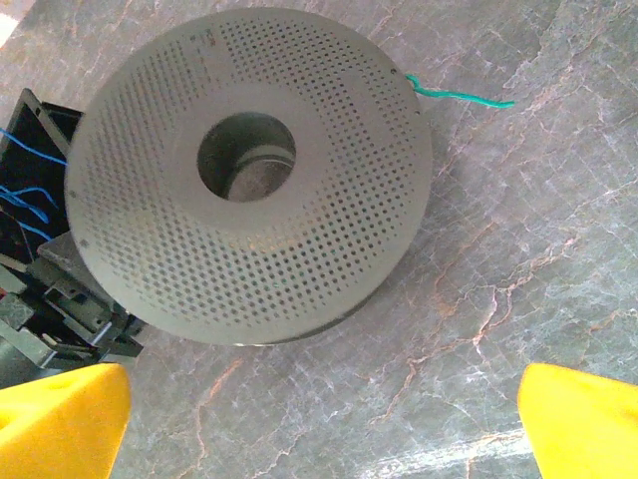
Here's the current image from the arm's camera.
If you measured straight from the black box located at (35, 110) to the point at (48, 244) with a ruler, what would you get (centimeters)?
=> 20.0 cm
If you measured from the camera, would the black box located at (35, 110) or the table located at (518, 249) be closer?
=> The table
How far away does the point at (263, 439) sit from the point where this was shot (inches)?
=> 13.2 in
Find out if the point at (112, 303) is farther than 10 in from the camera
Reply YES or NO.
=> NO
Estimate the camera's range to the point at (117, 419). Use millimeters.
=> 89 mm
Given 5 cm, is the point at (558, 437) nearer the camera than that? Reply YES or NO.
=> NO
